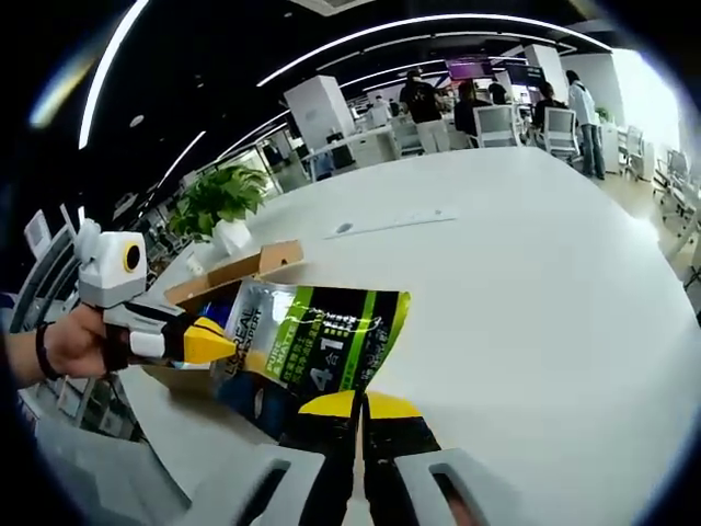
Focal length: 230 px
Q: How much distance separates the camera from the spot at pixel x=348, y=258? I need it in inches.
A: 16.5 inches
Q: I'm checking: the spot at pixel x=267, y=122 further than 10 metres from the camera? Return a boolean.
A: False
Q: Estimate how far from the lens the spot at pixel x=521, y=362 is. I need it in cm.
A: 17.5 centimetres
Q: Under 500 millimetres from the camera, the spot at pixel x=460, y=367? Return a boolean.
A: True
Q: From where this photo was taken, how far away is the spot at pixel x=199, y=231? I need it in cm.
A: 61.0 centimetres
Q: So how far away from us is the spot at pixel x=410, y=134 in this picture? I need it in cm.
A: 249.0 centimetres
